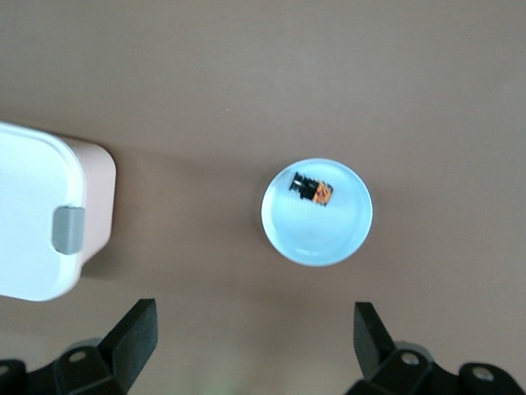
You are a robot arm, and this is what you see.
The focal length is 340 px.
Input: relative position of the white box at (x=57, y=180) wrt fingertips in gripper coords
Use a full sentence.
Output: The gripper-frame move from the fingertips to the white box at (x=57, y=180) is 10.7 inches to the left, 1.5 inches up and 10.6 inches forward.
Input: How far apart are the fingertips and the light blue plate at (x=312, y=234)? Reply in plain English.
Output: Straight-line range from the fingertips to the light blue plate at (x=312, y=234): 16.7 inches.
